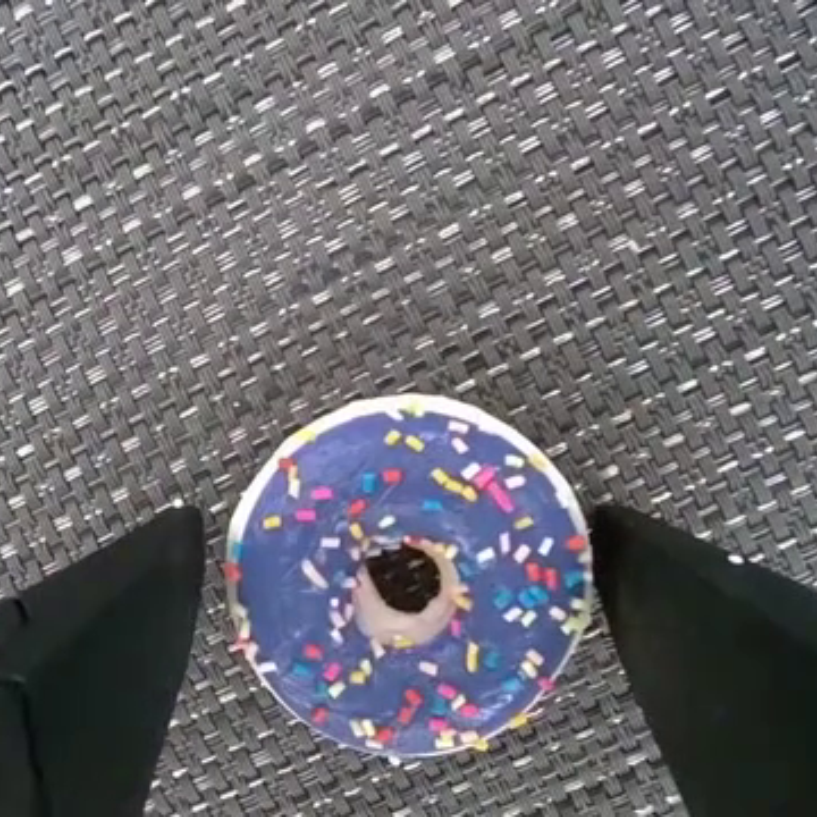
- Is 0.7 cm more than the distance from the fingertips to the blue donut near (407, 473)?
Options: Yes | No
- No
